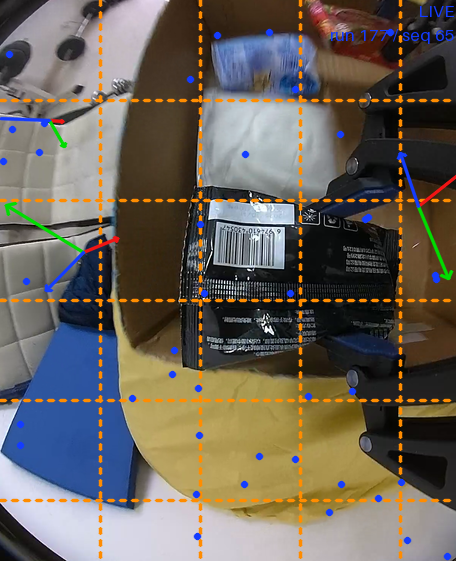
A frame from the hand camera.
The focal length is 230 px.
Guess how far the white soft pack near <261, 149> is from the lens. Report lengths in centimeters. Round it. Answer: 13
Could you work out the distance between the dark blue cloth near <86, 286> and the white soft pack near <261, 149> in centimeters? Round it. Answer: 62
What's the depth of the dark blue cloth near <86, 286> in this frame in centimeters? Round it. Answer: 58
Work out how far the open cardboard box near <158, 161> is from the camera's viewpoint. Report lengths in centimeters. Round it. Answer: 13
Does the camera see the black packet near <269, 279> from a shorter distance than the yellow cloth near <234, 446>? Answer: Yes
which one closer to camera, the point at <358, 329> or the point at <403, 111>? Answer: point at <403, 111>
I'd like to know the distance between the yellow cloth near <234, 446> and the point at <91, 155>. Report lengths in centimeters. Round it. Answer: 81
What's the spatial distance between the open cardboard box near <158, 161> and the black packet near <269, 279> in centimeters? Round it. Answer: 11
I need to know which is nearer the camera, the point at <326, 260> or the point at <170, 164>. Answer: point at <326, 260>
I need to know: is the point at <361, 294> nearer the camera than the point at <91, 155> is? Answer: Yes
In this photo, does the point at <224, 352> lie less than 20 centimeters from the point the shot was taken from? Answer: Yes
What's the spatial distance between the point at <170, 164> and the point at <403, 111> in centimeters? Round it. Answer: 14
